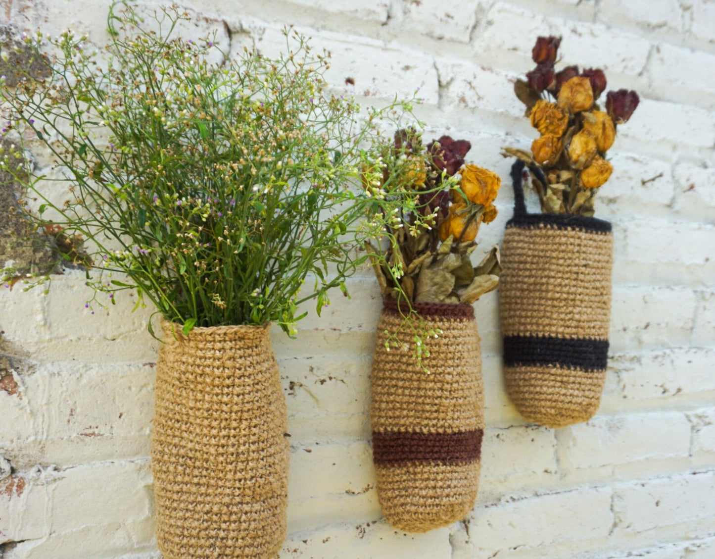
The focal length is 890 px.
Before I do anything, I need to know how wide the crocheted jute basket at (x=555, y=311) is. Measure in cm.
11.4
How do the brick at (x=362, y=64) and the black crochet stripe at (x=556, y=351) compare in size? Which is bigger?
brick
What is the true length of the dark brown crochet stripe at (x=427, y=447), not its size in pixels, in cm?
10.6
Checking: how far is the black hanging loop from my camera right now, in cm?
98.7
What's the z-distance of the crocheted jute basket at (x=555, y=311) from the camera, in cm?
93.6
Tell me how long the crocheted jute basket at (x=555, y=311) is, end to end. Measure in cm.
28.1
